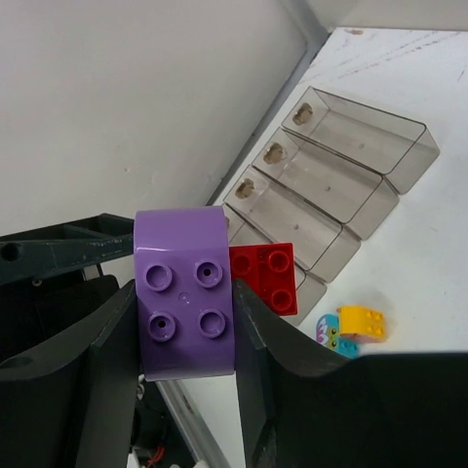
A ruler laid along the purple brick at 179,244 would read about 5.8 cm.
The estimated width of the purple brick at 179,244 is 3.1 cm.
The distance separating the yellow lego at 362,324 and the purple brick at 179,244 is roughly 37.4 cm.
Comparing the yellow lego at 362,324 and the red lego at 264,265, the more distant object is the yellow lego.
